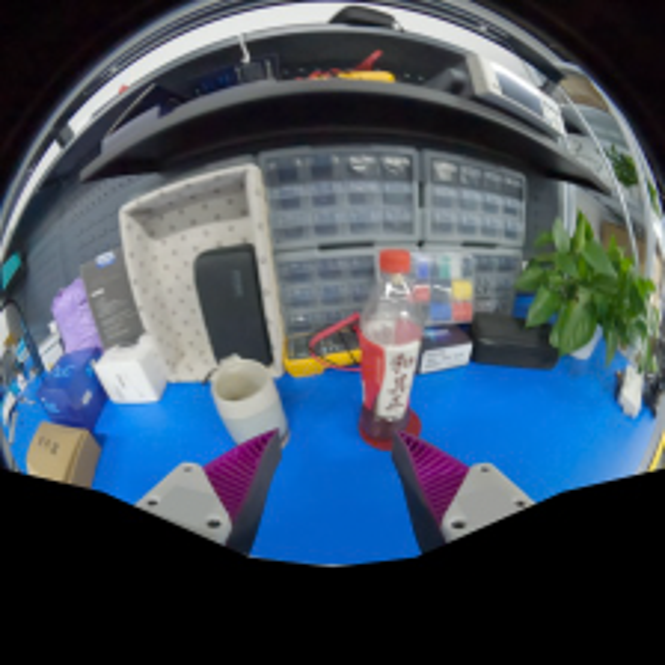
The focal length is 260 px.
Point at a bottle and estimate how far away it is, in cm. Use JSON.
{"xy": [390, 322], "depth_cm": 22.2}
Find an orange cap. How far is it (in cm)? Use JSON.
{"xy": [390, 259], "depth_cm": 21.4}
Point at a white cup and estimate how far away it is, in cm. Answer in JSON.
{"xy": [241, 378], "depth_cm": 31.6}
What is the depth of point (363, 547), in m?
0.188
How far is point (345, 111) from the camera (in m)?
0.296
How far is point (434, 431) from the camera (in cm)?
31.7
